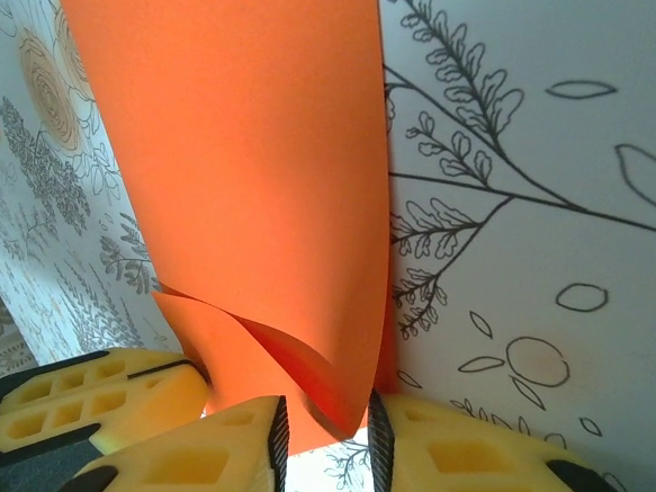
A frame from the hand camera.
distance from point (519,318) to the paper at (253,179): 5.7 centimeters
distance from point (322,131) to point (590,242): 4.3 centimeters
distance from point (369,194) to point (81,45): 9.8 centimeters
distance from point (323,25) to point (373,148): 2.0 centimeters
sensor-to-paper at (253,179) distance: 9.1 centimeters
